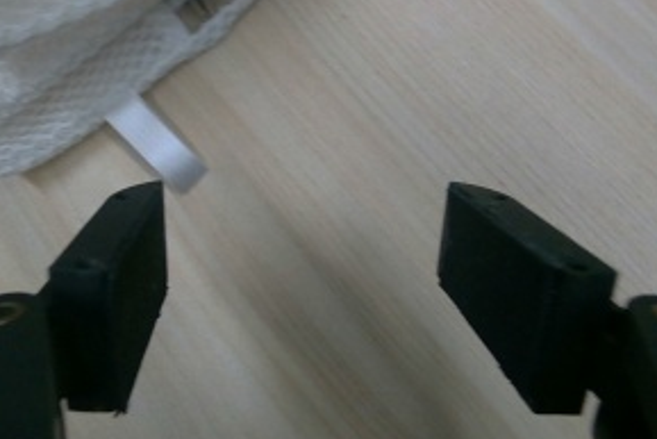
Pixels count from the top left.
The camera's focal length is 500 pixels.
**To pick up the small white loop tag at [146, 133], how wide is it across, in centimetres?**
About 1.1 cm

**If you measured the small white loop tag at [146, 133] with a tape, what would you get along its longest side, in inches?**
About 1.3 in

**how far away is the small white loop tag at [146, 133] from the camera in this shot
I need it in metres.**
About 0.145 m

